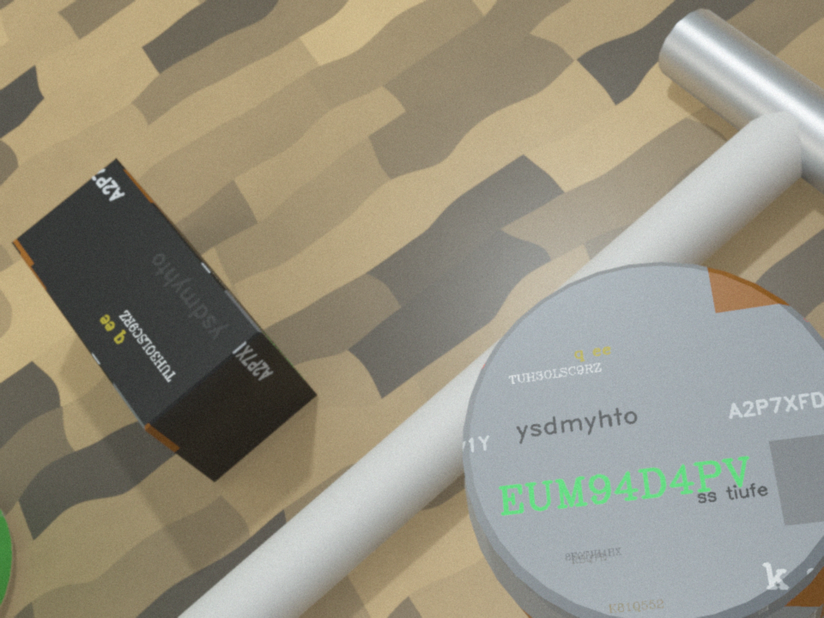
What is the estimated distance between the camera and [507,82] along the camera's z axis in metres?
0.45

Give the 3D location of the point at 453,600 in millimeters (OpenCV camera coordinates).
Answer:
(13, 92, 371)

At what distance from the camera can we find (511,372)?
25.5cm

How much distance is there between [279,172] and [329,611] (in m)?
0.17

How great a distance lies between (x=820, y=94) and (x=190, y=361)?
0.731 feet

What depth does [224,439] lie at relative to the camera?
1.298 ft

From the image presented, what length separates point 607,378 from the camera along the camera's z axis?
24.9 cm

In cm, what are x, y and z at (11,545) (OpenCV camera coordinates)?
(-14.2, 8.4, 41.5)

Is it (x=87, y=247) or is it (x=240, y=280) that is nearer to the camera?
(x=87, y=247)

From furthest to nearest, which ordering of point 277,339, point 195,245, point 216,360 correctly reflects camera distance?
point 195,245, point 277,339, point 216,360

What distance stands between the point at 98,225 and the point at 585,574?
0.776ft

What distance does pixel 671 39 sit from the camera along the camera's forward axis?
413 millimetres

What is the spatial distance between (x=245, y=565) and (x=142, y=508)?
63mm

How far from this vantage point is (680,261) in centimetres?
38.0

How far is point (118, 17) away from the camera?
1.720 ft

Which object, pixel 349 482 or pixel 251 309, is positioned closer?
pixel 349 482

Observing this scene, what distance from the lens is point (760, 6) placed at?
43.8 cm
